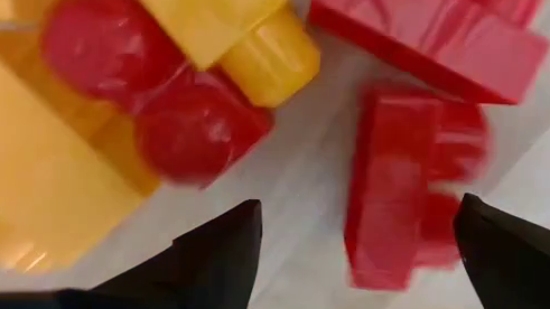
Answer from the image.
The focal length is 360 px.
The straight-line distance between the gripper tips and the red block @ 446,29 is 56 millimetres.
